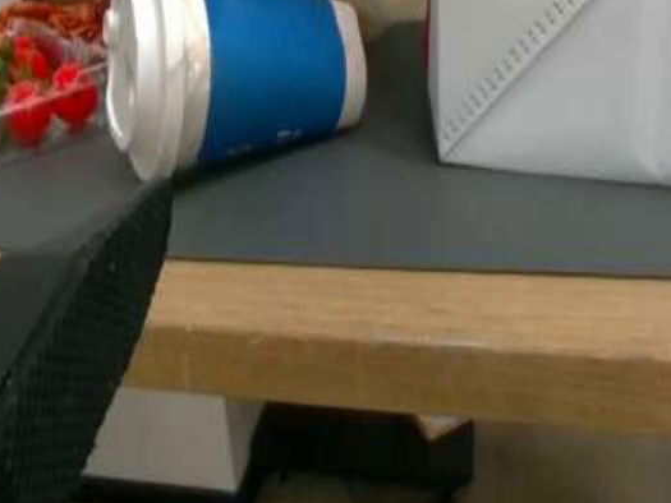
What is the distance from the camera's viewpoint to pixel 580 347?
0.533 feet

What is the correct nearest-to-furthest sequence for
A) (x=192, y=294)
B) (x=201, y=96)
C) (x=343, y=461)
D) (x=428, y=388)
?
(x=428, y=388), (x=192, y=294), (x=201, y=96), (x=343, y=461)

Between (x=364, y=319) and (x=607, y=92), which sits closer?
(x=364, y=319)

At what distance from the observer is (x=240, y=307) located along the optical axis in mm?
199

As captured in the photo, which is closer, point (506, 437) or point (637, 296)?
point (637, 296)

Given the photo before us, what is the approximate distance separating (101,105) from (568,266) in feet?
0.932

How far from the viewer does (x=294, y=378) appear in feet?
0.627

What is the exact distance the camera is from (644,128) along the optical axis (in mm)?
239

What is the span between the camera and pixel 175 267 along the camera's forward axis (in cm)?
22.4

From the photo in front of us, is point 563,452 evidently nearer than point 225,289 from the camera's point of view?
No

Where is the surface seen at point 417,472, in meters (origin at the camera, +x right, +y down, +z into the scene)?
(0.143, 0.287, 1.101)

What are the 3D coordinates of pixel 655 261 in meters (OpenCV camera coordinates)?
(0.103, 0.002, 0.195)

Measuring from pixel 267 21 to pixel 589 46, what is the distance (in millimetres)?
143

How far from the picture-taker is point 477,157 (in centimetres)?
27.2

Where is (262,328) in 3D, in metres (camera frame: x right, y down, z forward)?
(-0.021, 0.017, 0.189)

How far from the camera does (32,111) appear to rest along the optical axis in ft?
1.136

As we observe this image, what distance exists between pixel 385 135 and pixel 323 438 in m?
0.918

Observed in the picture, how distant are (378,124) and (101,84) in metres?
0.168

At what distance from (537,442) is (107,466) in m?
0.815

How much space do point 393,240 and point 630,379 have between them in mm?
87

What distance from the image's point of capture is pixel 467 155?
0.898ft

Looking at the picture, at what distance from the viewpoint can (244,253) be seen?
222mm

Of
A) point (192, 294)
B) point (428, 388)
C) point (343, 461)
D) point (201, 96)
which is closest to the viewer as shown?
point (428, 388)
